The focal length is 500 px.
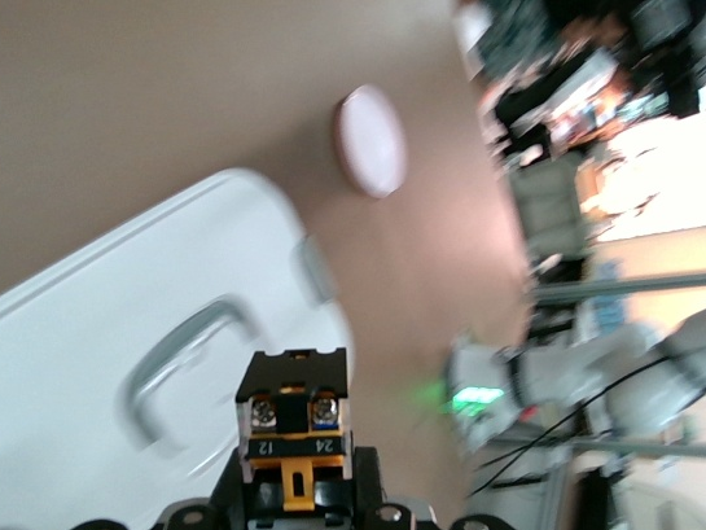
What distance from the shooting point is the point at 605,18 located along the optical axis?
0.444 metres

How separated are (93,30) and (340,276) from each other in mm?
450

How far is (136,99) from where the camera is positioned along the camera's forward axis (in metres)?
0.522

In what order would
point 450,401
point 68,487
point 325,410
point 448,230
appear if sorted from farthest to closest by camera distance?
point 448,230 → point 450,401 → point 68,487 → point 325,410

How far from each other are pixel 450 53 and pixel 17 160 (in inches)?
46.83

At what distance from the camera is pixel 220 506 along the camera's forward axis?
0.121 metres

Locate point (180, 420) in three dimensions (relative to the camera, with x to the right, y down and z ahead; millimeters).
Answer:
(-118, 106, 334)

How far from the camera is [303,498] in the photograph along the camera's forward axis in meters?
0.127

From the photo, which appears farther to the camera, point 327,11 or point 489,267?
point 489,267

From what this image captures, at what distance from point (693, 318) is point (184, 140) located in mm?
790

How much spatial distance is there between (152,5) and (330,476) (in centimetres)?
59.0

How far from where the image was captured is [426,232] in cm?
107.5

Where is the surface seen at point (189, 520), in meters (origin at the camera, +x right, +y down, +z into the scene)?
(-0.038, 0.059, 0.112)

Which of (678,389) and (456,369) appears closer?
(678,389)

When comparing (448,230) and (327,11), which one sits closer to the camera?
(327,11)

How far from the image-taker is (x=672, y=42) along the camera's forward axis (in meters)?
0.425

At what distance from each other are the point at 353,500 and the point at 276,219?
347mm

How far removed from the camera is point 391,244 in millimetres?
939

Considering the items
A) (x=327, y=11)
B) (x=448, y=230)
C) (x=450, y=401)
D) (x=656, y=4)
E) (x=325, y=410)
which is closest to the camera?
(x=325, y=410)

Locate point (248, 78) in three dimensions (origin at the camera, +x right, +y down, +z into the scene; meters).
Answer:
(-0.140, -0.248, 0.672)

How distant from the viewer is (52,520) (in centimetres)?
25.7

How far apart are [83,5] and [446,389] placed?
885 millimetres

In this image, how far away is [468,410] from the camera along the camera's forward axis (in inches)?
40.86
